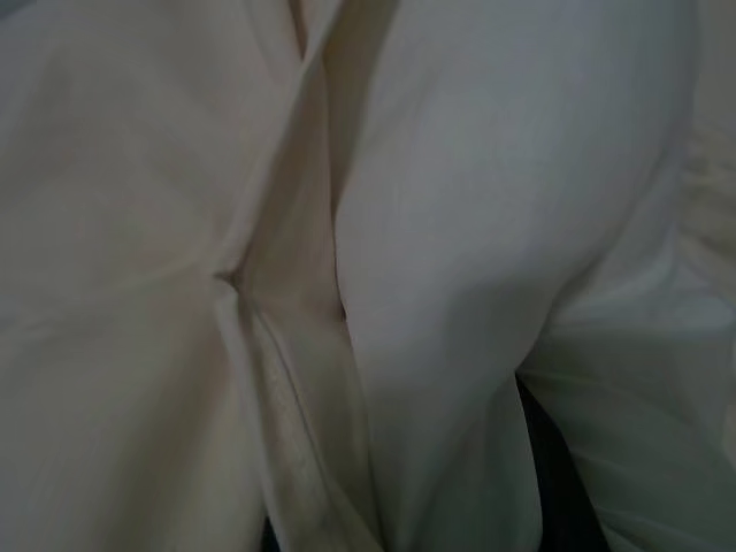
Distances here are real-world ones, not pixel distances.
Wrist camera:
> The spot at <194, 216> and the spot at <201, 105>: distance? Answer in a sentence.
The spot at <201, 105> lies at a distance from the spot at <194, 216> of about 3.0 cm.
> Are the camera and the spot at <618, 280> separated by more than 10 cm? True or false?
false
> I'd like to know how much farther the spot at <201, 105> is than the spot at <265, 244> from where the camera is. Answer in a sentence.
Depth-wise, the spot at <201, 105> exceeds the spot at <265, 244> by 3.2 cm.
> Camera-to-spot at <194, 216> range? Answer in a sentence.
The camera sees the spot at <194, 216> at a depth of 9.2 cm.
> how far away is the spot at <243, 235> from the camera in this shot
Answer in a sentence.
From the lens, the spot at <243, 235> is about 7.3 cm away.
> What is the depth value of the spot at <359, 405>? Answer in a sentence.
From where the picture was taken, the spot at <359, 405> is about 7.2 cm away.
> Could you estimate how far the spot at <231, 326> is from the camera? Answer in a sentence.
In camera coordinates, the spot at <231, 326> has a depth of 6.9 cm.
